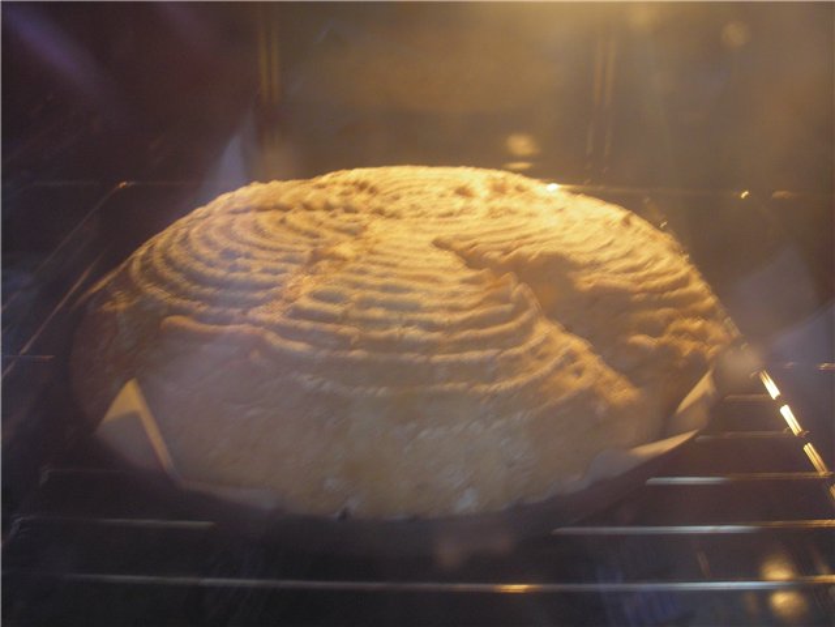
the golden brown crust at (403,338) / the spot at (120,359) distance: 13 centimeters.
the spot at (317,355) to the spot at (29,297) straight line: 26 centimeters.
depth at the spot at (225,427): 57 centimeters.
